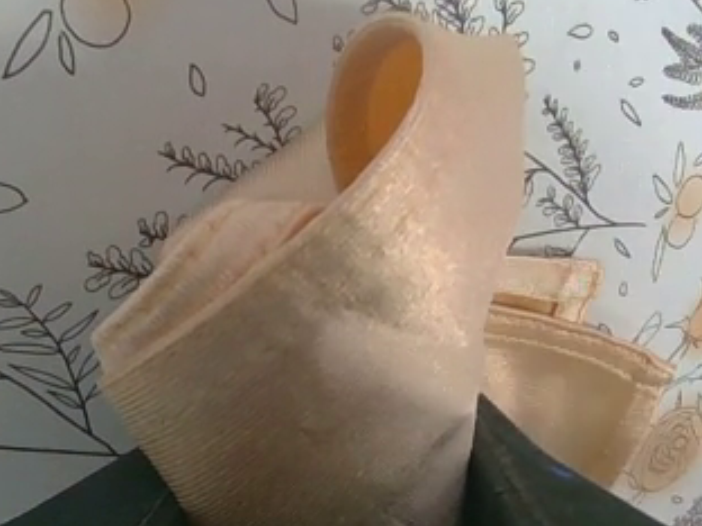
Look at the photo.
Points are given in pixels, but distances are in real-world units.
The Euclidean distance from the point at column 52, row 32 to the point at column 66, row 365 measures 4.9 centimetres.
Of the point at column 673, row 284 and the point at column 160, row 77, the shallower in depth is the point at column 160, row 77.
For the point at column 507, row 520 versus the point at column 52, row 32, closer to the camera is the point at column 507, row 520.
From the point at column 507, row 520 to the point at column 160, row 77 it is 7.6 centimetres.
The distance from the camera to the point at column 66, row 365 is 13.2 centimetres.
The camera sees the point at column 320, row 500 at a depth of 10.2 centimetres.
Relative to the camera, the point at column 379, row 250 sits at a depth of 9.5 centimetres.
